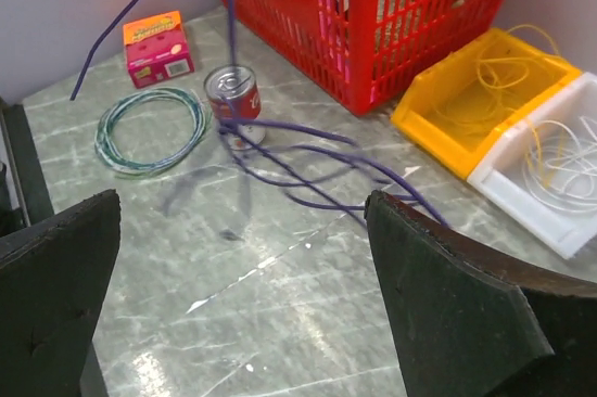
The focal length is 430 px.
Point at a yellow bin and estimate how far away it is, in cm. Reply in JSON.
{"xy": [458, 106], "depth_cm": 57.6}
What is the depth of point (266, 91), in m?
0.66
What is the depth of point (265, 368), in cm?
41.3
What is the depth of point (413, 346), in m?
0.11
